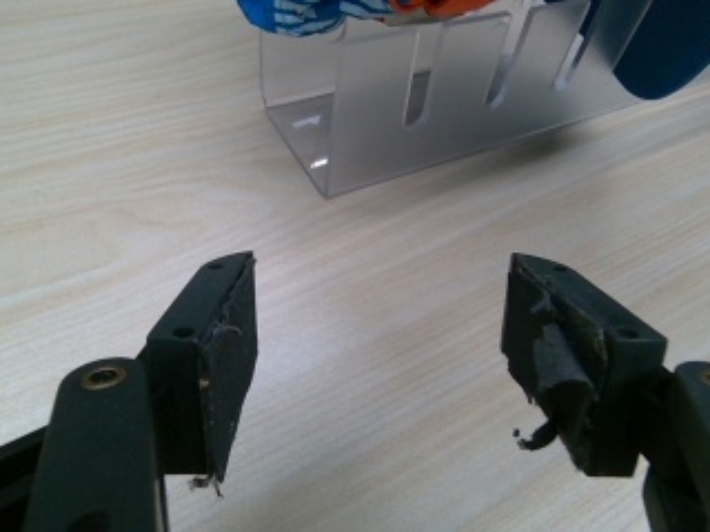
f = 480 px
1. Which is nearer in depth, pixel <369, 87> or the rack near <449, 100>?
pixel <369, 87>
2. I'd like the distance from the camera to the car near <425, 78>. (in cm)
No car in view, so I can't say.
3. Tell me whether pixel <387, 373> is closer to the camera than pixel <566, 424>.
nope
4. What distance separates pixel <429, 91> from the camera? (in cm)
17.0 centimeters
